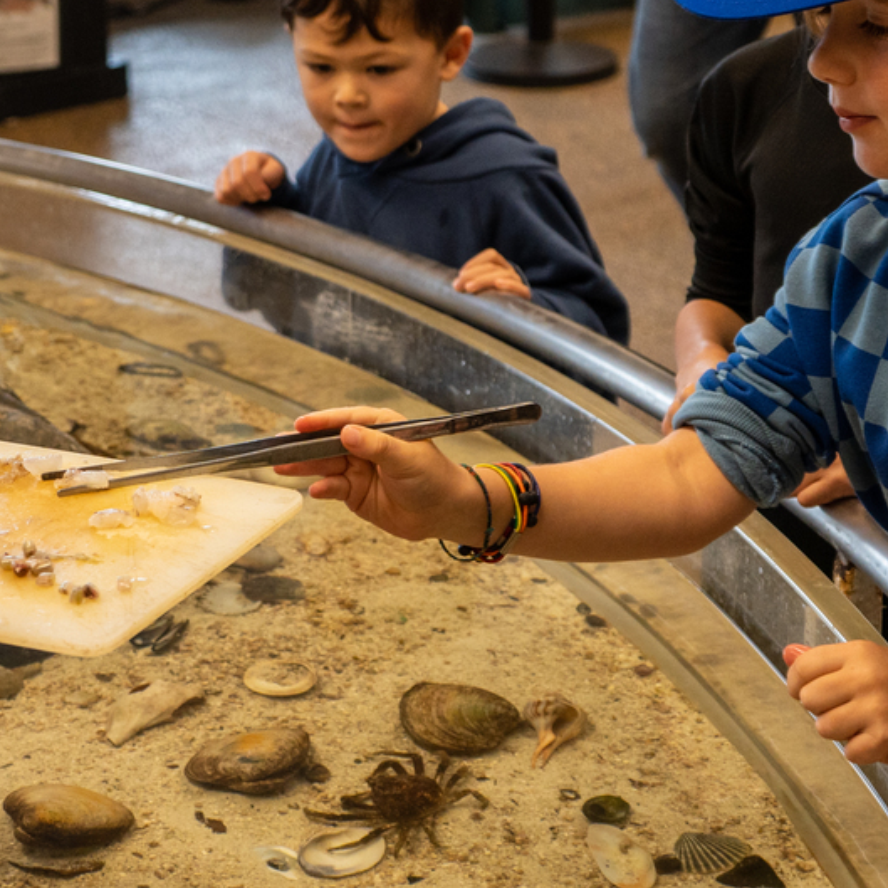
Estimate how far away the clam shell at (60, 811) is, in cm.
154.9
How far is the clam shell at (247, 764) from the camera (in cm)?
158.8
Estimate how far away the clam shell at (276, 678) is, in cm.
169.0
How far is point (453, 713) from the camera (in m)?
1.61
